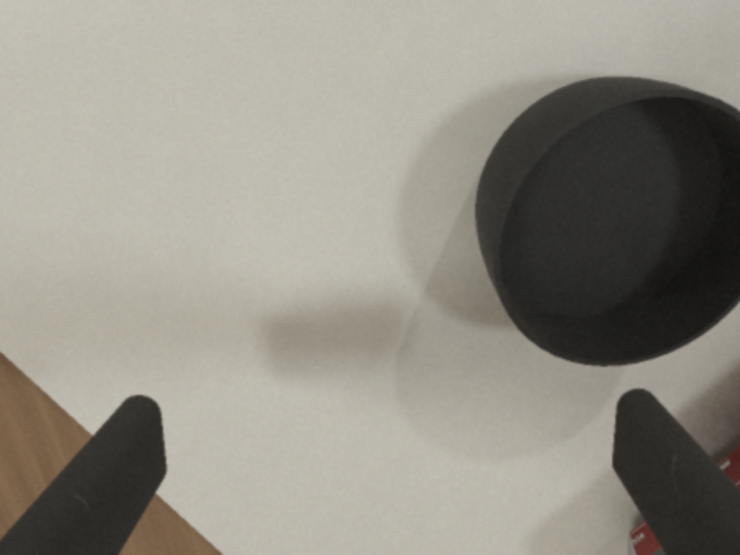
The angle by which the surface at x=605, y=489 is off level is 0 deg.
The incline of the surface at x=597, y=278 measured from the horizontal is 0 deg.
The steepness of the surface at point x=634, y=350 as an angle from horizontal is 88 deg.
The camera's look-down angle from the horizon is 63 deg.
